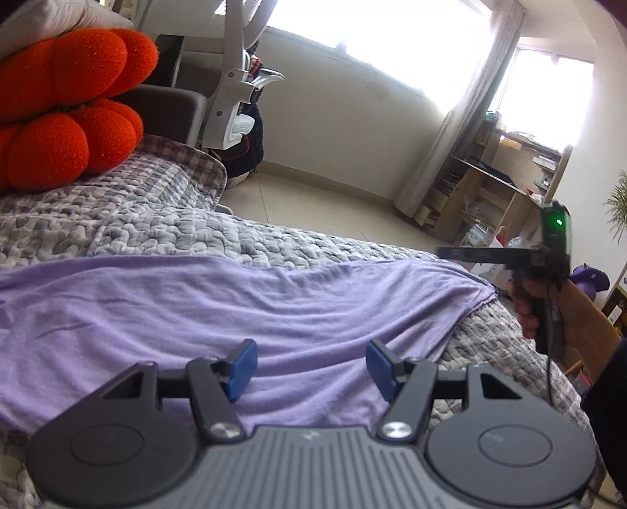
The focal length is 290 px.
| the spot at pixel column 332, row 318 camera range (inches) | 9.4 |
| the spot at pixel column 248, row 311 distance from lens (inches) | 8.1 |
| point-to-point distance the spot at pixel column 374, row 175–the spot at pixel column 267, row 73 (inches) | 67.6 |
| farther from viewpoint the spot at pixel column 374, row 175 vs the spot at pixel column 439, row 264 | spot at pixel column 374, row 175 |
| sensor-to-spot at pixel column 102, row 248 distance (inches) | 8.1 |
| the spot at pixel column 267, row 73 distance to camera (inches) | 29.3 |
